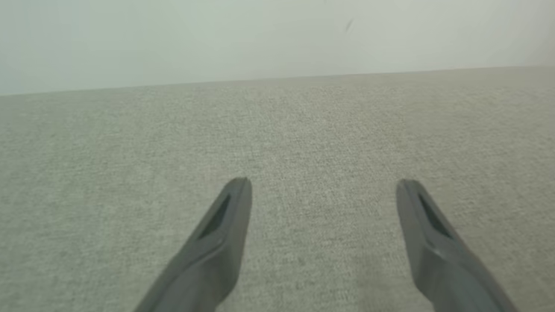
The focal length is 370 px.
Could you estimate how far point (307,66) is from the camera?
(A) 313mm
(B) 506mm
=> (B)
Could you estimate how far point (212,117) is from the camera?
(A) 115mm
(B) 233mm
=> (B)
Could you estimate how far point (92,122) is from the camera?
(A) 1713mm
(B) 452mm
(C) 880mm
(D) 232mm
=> (D)
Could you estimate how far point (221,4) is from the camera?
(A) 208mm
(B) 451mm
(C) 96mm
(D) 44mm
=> (B)
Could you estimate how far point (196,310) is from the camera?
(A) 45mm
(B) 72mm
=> (B)
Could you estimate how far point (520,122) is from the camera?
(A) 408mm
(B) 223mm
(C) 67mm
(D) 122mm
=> (B)
